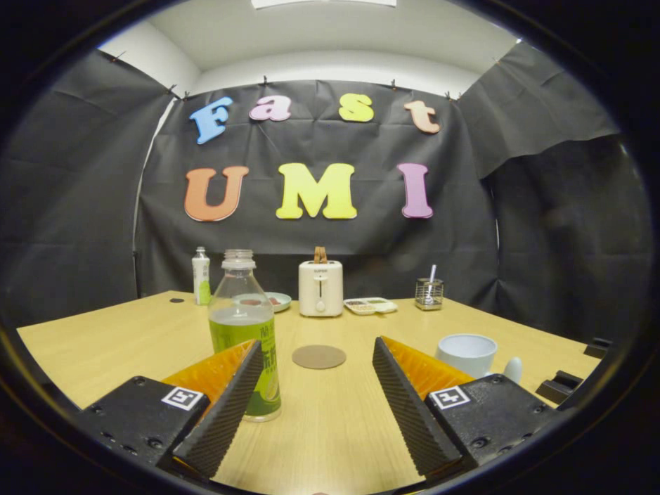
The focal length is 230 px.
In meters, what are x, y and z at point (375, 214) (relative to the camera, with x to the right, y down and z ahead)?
(0.194, -0.159, 0.939)

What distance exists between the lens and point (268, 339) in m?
0.161

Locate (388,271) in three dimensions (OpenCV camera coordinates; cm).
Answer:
(24.4, 11.5, 92.2)

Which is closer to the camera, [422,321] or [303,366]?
[303,366]

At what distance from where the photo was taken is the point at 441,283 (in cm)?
63.6

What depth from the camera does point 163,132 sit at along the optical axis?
2.699 feet

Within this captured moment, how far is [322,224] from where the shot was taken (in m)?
0.923

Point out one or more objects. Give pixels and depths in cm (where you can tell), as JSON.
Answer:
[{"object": "round brown coaster", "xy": [319, 356], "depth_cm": 34.1}, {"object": "flat tray", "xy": [370, 306], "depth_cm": 66.3}, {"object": "white cup", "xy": [467, 353]}, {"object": "small white-and-green bottle", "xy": [202, 276], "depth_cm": 64.7}, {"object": "bowl", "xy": [277, 300]}, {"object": "wooden table", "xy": [96, 346]}]

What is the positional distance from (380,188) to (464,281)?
62.4 cm

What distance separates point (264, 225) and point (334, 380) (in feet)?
2.512

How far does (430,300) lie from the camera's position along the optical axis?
630 mm

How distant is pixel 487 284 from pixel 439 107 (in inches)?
47.88

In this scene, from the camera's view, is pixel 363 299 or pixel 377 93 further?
pixel 377 93

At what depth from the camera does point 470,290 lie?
2.943ft

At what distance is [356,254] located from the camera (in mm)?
919

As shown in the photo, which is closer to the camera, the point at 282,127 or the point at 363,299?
the point at 363,299

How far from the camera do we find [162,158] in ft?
2.720

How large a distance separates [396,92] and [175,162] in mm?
1353
